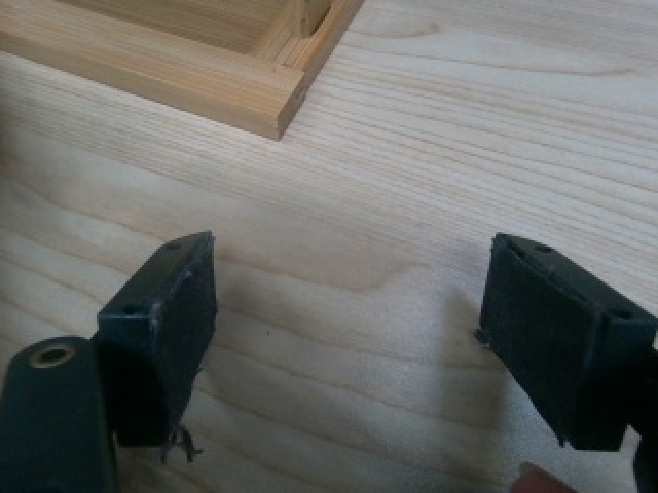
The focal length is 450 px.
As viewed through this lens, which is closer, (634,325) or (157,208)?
(634,325)

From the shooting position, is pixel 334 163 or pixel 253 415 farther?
pixel 334 163

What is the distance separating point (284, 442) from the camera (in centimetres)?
9.4

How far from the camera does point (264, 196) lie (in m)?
0.125

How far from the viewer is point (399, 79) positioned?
0.492 ft

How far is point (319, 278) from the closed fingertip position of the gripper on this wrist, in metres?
0.006

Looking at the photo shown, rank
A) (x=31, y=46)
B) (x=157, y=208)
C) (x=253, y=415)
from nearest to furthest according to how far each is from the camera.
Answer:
(x=253, y=415), (x=157, y=208), (x=31, y=46)

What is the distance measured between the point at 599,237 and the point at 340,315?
0.074 m

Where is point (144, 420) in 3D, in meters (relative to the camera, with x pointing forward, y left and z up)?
(0.067, 0.028, -0.027)

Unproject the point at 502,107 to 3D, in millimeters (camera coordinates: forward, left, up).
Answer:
(145, -55, 44)

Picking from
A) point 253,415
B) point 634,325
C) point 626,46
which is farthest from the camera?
point 626,46

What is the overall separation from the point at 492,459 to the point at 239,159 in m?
0.100

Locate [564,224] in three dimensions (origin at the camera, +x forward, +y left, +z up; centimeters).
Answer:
(12.5, -6.4, 0.6)

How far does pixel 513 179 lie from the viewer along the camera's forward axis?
131 mm

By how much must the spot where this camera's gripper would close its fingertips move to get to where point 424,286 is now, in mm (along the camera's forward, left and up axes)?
(1, -21, -4)

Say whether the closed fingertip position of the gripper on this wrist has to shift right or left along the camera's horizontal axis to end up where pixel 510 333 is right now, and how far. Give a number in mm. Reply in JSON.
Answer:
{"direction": "right", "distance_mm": 31}

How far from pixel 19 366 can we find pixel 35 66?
0.430 ft

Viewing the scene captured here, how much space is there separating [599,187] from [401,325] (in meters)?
0.074

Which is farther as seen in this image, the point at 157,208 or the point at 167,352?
the point at 157,208

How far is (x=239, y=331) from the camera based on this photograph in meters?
0.106

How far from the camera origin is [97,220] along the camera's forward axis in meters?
0.118

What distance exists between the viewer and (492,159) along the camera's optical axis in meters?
0.135

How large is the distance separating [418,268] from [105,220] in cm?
8.5

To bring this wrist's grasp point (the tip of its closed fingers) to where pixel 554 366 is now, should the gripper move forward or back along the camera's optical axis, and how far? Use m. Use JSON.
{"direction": "back", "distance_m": 0.040}

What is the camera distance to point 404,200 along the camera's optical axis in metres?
0.126

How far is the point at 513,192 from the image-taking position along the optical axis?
129 mm

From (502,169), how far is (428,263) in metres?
0.040
